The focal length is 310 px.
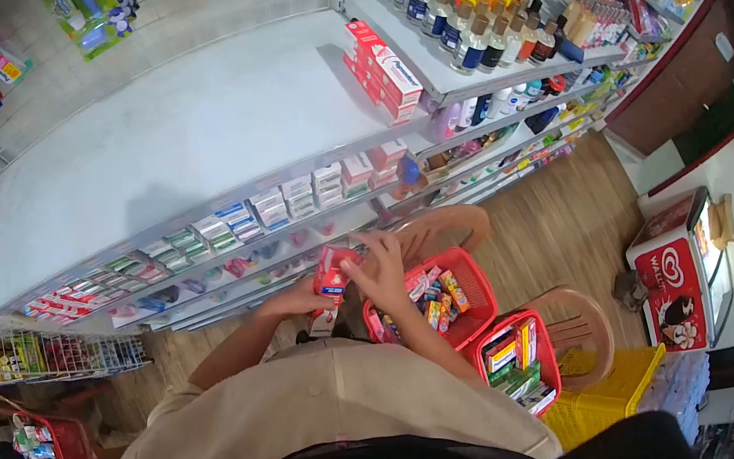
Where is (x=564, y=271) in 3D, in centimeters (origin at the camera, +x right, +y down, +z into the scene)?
(122.8, 27.5, 161.4)

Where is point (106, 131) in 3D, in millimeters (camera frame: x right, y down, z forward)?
(-442, -163, 366)

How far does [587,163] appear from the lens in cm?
198.7

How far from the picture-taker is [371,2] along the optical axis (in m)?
0.467

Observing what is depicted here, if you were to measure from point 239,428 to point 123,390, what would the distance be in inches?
64.93

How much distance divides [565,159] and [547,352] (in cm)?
168.6

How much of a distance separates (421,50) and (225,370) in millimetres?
593

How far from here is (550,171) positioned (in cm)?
184.8

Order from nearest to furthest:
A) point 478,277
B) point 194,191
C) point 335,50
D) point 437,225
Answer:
point 194,191
point 335,50
point 437,225
point 478,277

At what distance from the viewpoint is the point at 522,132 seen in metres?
0.947

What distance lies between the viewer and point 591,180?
1886 mm

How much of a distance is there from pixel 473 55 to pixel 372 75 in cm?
16.1

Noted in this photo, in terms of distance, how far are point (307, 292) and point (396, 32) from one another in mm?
474

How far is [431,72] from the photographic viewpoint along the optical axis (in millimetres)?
419

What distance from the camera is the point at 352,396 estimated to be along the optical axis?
265 millimetres

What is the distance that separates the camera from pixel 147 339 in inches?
47.95

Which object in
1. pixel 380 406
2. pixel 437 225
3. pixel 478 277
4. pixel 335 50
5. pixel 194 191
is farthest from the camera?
pixel 478 277

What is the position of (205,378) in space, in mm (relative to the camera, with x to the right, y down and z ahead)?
(-233, 229, 376)

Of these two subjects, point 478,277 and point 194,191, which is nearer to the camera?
point 194,191

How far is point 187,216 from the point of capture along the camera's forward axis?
0.348 metres

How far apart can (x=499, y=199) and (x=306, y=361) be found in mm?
1703

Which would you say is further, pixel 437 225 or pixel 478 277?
pixel 478 277

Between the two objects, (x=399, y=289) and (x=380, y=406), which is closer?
(x=380, y=406)
